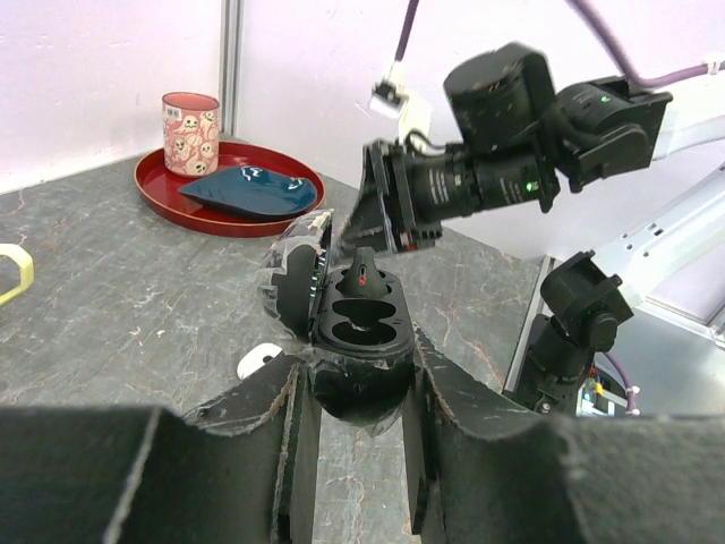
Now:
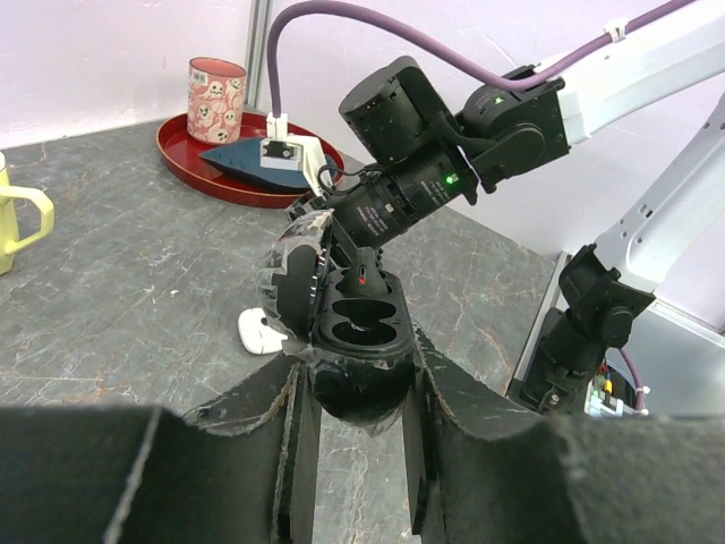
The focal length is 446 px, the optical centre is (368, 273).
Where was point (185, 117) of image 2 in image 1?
[162, 152]
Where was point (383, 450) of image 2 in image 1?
[378, 476]
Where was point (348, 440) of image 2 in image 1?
[343, 468]
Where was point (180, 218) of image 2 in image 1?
[163, 255]
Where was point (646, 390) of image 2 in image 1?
[636, 390]
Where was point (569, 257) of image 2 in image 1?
[554, 261]
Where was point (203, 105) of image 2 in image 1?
[179, 140]
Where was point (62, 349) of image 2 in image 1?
[50, 402]
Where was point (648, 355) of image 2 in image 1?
[636, 353]
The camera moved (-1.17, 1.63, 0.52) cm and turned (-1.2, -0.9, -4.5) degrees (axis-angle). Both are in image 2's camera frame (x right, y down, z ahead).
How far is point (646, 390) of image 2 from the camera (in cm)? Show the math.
Match in image 1: (636, 390)
Lens distortion: small
Without the rotation = (636, 390) rotated by (1.2, 0.9, 4.5) degrees = (634, 402)
Shift in x = 634 - 646 = -12 px
Pixels from centre = 634 - 368 = 266 px
Depth = (focal length × move right - pixels from centre × move ahead) / shift = (446 × (-1.17) - 266 × 0.52) / (-12) = (-521.82 - 138.32) / (-12) = -660.14 / (-12) = 55.0 cm
